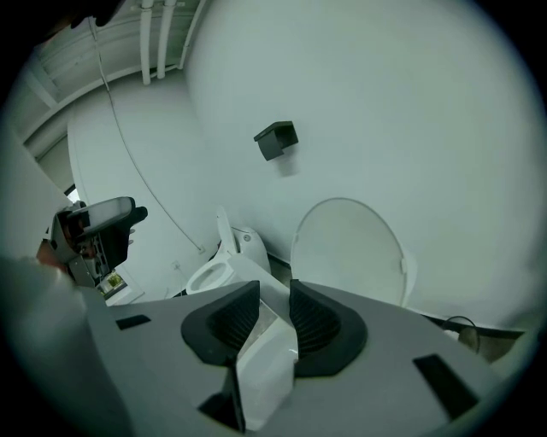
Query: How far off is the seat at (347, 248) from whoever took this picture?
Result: Roughly 0.274 metres.
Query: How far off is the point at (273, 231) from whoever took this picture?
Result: Roughly 1.077 metres.
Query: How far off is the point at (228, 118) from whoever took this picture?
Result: Roughly 0.751 metres.
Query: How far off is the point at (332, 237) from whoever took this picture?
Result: Roughly 0.299 metres.
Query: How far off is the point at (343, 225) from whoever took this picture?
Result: Roughly 0.268 metres.
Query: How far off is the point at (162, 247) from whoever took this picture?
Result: Roughly 1.083 metres.
